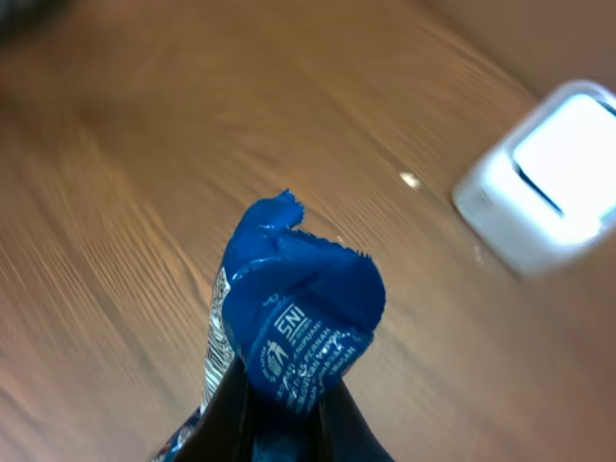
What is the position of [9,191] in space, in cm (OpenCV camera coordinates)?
(-28.3, -3.7, 37.5)

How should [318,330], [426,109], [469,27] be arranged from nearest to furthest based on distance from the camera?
1. [318,330]
2. [426,109]
3. [469,27]

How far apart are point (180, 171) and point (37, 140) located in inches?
5.90

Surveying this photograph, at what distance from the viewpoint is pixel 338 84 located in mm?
434

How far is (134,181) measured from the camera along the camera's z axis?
384mm

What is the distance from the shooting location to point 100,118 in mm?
406

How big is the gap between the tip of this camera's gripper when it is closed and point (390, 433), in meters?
0.268

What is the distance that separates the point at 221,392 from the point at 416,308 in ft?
0.998

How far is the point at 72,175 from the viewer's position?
0.384 m

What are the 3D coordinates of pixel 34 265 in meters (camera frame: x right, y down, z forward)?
(-0.243, 0.030, 0.352)

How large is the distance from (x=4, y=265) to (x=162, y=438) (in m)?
0.207

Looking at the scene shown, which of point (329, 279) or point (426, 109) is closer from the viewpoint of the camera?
point (329, 279)

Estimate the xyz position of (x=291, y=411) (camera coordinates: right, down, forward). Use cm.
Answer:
(-0.3, 3.2, 7.4)

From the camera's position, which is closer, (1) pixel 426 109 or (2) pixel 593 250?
(2) pixel 593 250

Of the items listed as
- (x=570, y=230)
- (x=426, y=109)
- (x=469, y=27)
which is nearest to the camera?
(x=570, y=230)

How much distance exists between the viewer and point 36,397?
1.039ft

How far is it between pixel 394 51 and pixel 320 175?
6.75 inches

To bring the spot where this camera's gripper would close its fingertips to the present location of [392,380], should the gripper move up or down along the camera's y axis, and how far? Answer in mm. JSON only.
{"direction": "down", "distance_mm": 85}

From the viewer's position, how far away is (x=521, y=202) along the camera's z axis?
0.330 m

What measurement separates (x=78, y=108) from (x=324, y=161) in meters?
0.256

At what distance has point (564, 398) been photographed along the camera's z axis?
1.112ft

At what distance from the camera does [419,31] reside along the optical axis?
46.3 centimetres

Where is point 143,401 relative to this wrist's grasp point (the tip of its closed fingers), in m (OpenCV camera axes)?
(-0.124, 0.100, 0.226)

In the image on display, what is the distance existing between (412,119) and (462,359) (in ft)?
0.755

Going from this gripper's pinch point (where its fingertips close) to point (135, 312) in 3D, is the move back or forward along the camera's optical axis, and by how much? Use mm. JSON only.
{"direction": "forward", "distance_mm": 249}

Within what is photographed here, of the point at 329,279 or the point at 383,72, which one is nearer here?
the point at 329,279

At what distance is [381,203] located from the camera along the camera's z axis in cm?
39.0
